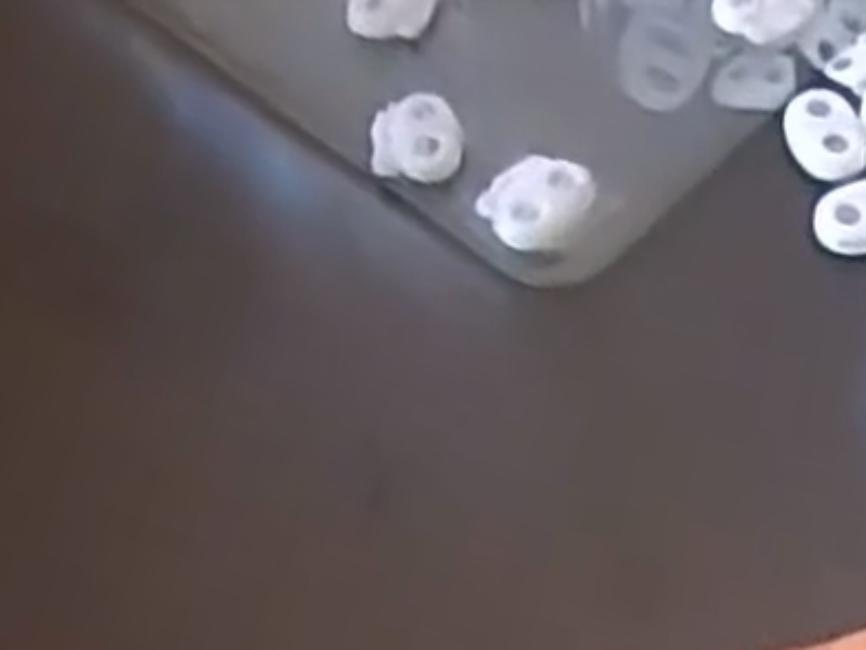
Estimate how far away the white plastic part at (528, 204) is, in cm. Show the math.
Opposite edges: (475, 204), (594, 204)
True span ≈ 2.4 cm
Span in the image = 594 - 475 = 119 px
Focal length ≈ 1700 px
Distance = focal length × true span / span in the image = 1700 × 2.4 / 119 = 34.3 cm
